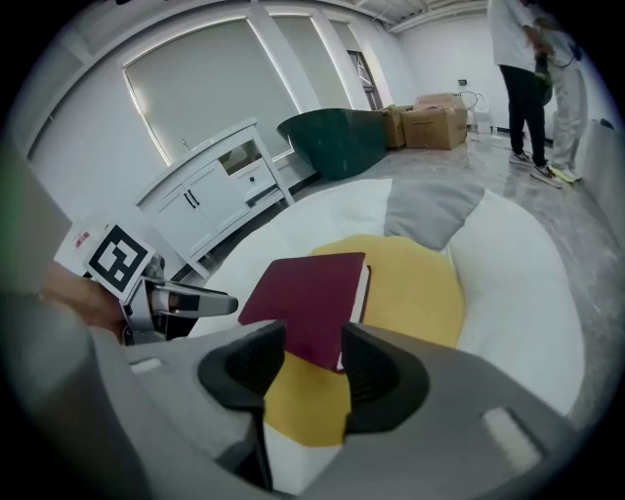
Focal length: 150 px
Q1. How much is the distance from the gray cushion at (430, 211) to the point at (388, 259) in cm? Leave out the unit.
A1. 17.3

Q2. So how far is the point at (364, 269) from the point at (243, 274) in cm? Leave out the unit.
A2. 35.2

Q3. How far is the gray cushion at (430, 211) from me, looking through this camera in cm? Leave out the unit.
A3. 27.6

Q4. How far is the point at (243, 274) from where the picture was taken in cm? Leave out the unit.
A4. 41.2

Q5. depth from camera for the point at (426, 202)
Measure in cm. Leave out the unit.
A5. 29.4

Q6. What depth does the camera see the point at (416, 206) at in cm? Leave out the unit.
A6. 30.5

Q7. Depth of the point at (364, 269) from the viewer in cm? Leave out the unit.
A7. 19.7

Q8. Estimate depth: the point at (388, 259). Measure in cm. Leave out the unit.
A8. 24.1

